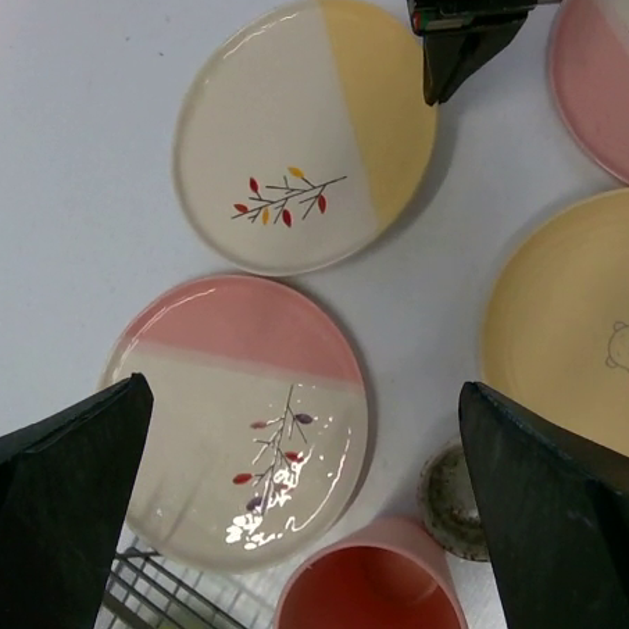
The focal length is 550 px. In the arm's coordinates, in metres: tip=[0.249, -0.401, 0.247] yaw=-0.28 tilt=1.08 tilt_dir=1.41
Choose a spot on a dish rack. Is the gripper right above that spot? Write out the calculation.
Dish rack: at (157, 597)
Spot straight below the gripper: (391, 414)
Gap right in the image ≈ -0.171 m
Gap up in the image ≈ -0.133 m
Image right, in the arm's axes = (cos(yaw), sin(yaw)) = (cos(-0.28), sin(-0.28)) = (0.961, -0.276)
Image up, in the arm's axes = (-sin(yaw), cos(yaw)) = (0.276, 0.961)
Move = gap right · image right + gap up · image up = -0.171 · (0.961, -0.276) + (-0.133) · (0.276, 0.961) = (-0.201, -0.081) m
New position = tip + move = (0.249, -0.401) + (-0.201, -0.081) = (0.048, -0.482) m
Distance to move = √((-0.201)² + (-0.081)²) = 0.217 m
Lined up (within 0.02 m)? 0.217 ≥ 0.02, so no
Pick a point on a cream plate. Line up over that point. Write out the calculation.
Cream plate: at (626, 324)
Spot straight below the gripper: (391, 414)
Gap right in the image ≈ 0.150 m
Gap up in the image ≈ 0.058 m
Image right, in the arm's axes = (cos(yaw), sin(yaw)) = (cos(-0.28), sin(-0.28)) = (0.961, -0.276)
Image up, in the arm's axes = (-sin(yaw), cos(yaw)) = (0.276, 0.961)
Move = gap right · image right + gap up · image up = 0.150 · (0.961, -0.276) + 0.058 · (0.276, 0.961) = (0.160, 0.014) m
New position = tip + move = (0.249, -0.401) + (0.160, 0.014) = (0.409, -0.387) m
Distance to move = √(0.160² + 0.014²) = 0.161 m
Lined up already (within 0.02 m)? 0.161 ≥ 0.02, so no
